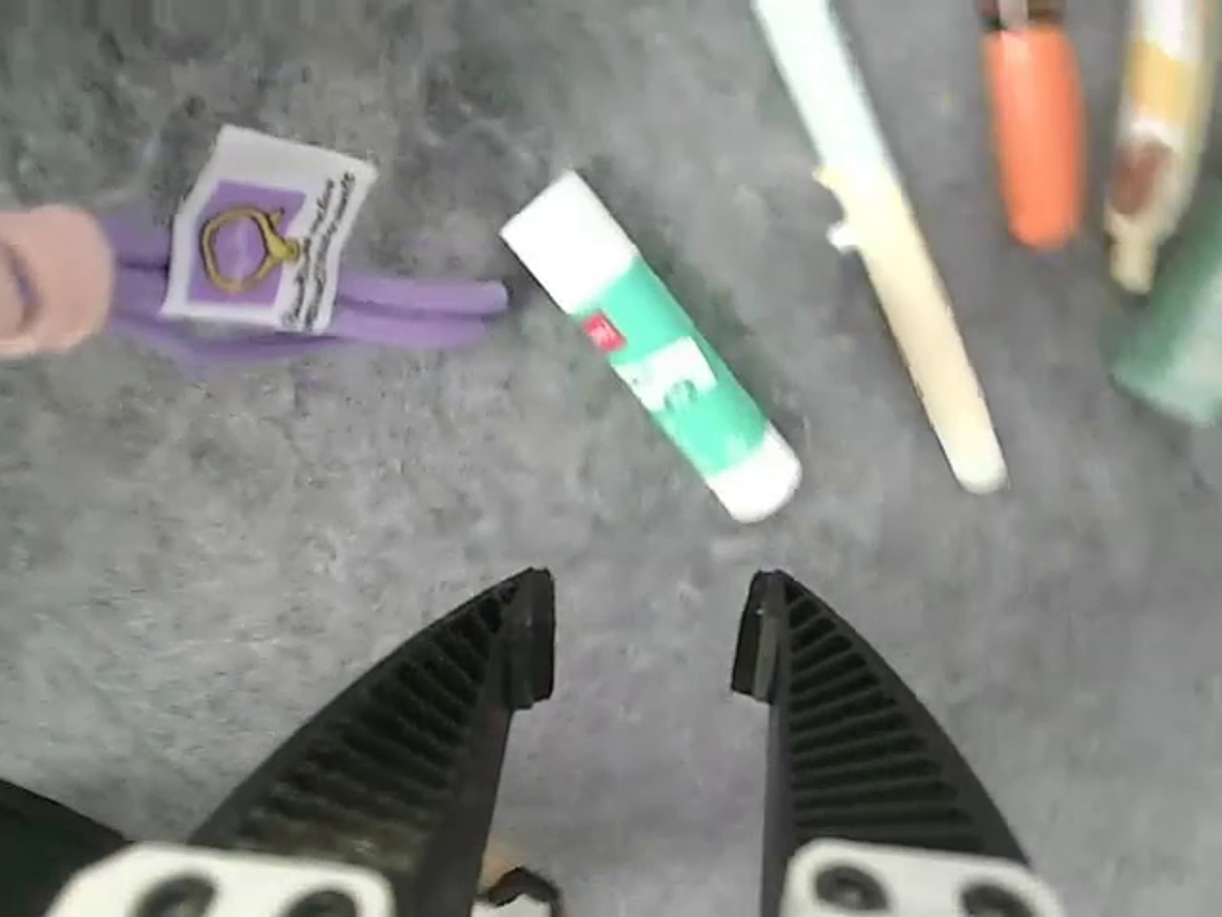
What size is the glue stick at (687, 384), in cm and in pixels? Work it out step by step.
Actual span ≈ 8.5 cm
Endpoints: (534, 199), (785, 502)
Apparent span = √((785 − 534)² + (502 − 199)²) = 393 px
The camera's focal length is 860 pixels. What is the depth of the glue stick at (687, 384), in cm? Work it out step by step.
Depth = focal length × actual span / apparent span = 860 × 8.5 / 393 = 18.6 cm
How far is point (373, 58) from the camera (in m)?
0.179
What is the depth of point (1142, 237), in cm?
18.9
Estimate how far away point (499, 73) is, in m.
0.181
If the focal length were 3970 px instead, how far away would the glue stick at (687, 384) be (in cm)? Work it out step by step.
Depth = focal length × actual span / apparent span = 3970 × 8.5 / 393 = 85.9 cm
